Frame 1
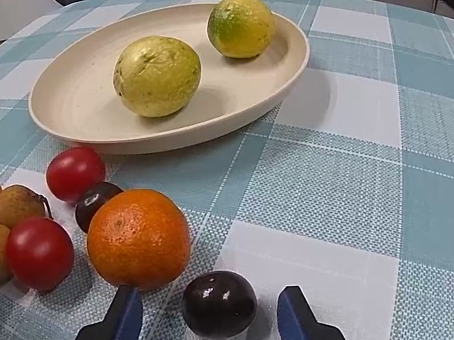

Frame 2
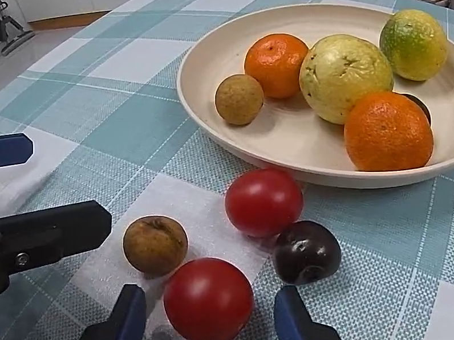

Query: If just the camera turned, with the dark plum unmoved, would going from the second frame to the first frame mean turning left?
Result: No
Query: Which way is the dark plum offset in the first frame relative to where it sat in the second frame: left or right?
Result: Left
